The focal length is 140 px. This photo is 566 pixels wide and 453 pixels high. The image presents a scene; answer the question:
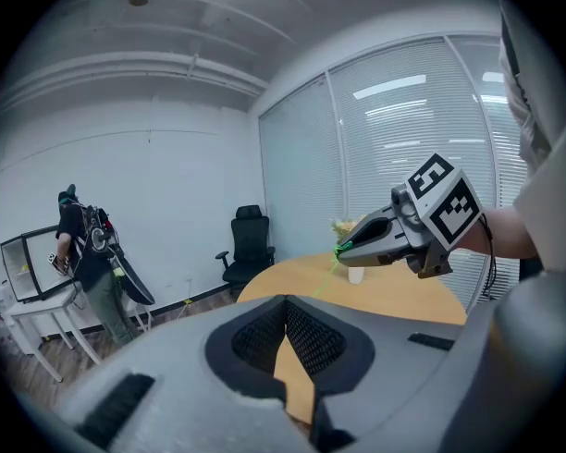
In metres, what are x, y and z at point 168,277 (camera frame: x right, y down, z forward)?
(-1.368, 0.614, 1.342)

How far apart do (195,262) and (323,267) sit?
61.12 inches

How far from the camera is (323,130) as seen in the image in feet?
3.634

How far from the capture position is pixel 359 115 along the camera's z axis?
33.54 inches

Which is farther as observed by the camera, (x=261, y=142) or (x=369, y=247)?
(x=261, y=142)

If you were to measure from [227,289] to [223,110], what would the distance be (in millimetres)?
2584

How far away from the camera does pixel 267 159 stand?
170.2 cm

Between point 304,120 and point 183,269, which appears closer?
point 304,120

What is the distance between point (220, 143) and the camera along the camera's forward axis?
161.5cm

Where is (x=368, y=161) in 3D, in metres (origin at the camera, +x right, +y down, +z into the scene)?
(0.646, -0.495, 0.907)

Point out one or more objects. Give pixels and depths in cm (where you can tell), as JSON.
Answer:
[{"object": "black office chair", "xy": [248, 242], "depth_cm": 177.6}, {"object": "person", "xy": [90, 261]}]

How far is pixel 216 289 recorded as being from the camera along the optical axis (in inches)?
69.20

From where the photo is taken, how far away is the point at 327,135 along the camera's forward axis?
1.090 m

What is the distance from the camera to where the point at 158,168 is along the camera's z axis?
3.895 ft

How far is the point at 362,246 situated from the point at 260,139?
6.641 feet

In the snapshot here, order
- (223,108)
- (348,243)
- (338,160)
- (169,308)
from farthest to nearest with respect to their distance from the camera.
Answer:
(223,108) → (169,308) → (338,160) → (348,243)

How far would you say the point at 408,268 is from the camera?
0.633 meters

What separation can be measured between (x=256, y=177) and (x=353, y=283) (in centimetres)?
176.3
